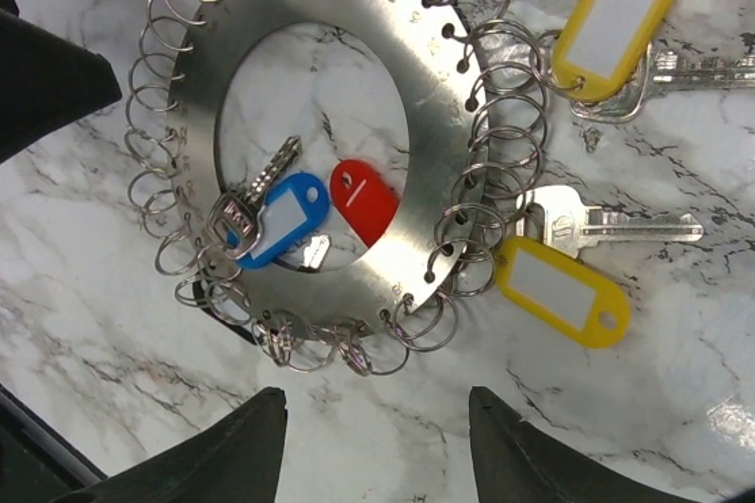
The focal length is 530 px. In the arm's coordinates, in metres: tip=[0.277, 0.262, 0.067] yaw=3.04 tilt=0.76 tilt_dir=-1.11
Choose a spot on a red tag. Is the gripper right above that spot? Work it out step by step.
Red tag: at (363, 199)
Going straight down, the gripper lands at: (444, 349)
Offset right in the image: about -0.029 m
Offset up in the image: about 0.053 m
Image right, in the arm's axes = (cos(yaw), sin(yaw)) = (cos(3.04), sin(3.04)) = (-0.995, 0.101)
Image up, in the arm's axes = (-sin(yaw), cos(yaw)) = (-0.101, -0.995)
Move = offset right * image right + offset up * image up = -0.029 * (-0.995, 0.101) + 0.053 * (-0.101, -0.995) = (0.024, -0.056) m
Goal = tip + move = (0.277, 0.262) + (0.024, -0.056) = (0.301, 0.206) m
Distance to move = sqrt(0.024^2 + (-0.056)^2) = 0.061 m
Lined up (within 0.02 m)? 0.061 >= 0.02, so no
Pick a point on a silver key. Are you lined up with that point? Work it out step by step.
Silver key: at (575, 227)
Going straight down, the gripper lands at: (444, 349)
Offset right in the image: about 0.043 m
Offset up in the image: about 0.045 m
Image right, in the arm's axes = (cos(yaw), sin(yaw)) = (cos(3.04), sin(3.04)) = (-0.995, 0.101)
Image up, in the arm's axes = (-sin(yaw), cos(yaw)) = (-0.101, -0.995)
Move = offset right * image right + offset up * image up = 0.043 * (-0.995, 0.101) + 0.045 * (-0.101, -0.995) = (-0.047, -0.040) m
Goal = tip + move = (0.277, 0.262) + (-0.047, -0.040) = (0.230, 0.222) m
Distance to move = sqrt((-0.047)^2 + (-0.040)^2) = 0.062 m
Lined up (within 0.02 m)? 0.062 >= 0.02, so no
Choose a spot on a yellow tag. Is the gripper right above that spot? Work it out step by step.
Yellow tag: at (545, 281)
Going straight down, the gripper lands at: (444, 349)
Offset right in the image: about 0.036 m
Offset up in the image: about 0.029 m
Image right, in the arm's axes = (cos(yaw), sin(yaw)) = (cos(3.04), sin(3.04)) = (-0.995, 0.101)
Image up, in the arm's axes = (-sin(yaw), cos(yaw)) = (-0.101, -0.995)
Move = offset right * image right + offset up * image up = 0.036 * (-0.995, 0.101) + 0.029 * (-0.101, -0.995) = (-0.039, -0.025) m
Goal = tip + move = (0.277, 0.262) + (-0.039, -0.025) = (0.238, 0.237) m
Distance to move = sqrt((-0.039)^2 + (-0.025)^2) = 0.046 m
Lined up (within 0.02 m)? 0.046 >= 0.02, so no
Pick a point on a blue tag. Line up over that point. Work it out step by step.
Blue tag: at (294, 213)
Going straight down, the gripper lands at: (444, 349)
Offset right in the image: about -0.059 m
Offset up in the image: about 0.048 m
Image right, in the arm's axes = (cos(yaw), sin(yaw)) = (cos(3.04), sin(3.04)) = (-0.995, 0.101)
Image up, in the arm's axes = (-sin(yaw), cos(yaw)) = (-0.101, -0.995)
Move = offset right * image right + offset up * image up = -0.059 * (-0.995, 0.101) + 0.048 * (-0.101, -0.995) = (0.054, -0.054) m
Goal = tip + move = (0.277, 0.262) + (0.054, -0.054) = (0.331, 0.208) m
Distance to move = sqrt(0.054^2 + (-0.054)^2) = 0.076 m
Lined up to begin with (within 0.02 m)? 0.076 >= 0.02, so no
